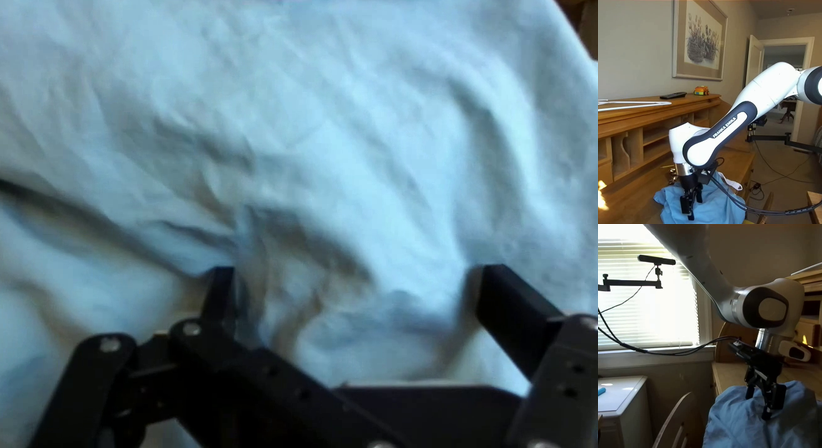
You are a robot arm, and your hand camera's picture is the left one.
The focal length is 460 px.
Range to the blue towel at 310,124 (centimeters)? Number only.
14

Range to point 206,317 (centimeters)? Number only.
12

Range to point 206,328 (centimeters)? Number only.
11

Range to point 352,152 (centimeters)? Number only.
15

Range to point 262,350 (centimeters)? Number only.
10

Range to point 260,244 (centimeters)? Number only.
15

